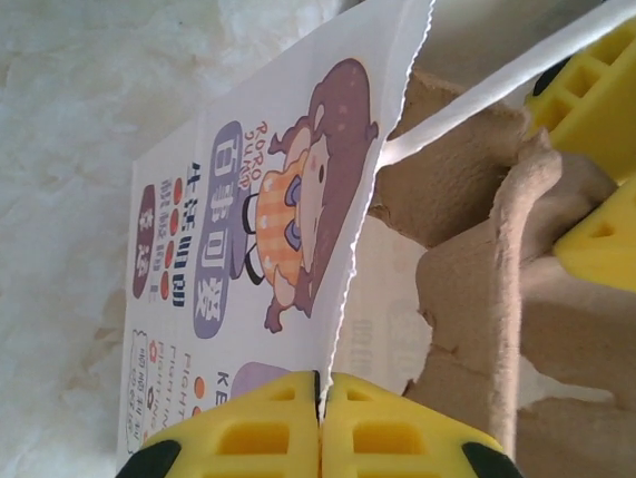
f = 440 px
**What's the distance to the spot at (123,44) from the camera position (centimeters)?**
It's roughly 35.2 centimeters from the lens.

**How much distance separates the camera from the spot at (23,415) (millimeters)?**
The depth is 283 millimeters.

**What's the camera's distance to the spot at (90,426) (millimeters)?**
The depth is 298 millimeters.

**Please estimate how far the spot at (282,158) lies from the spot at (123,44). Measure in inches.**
It comes to 11.7 inches.

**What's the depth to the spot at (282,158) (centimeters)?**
13.2 centimeters from the camera.

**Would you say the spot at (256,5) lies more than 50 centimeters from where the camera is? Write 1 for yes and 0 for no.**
0

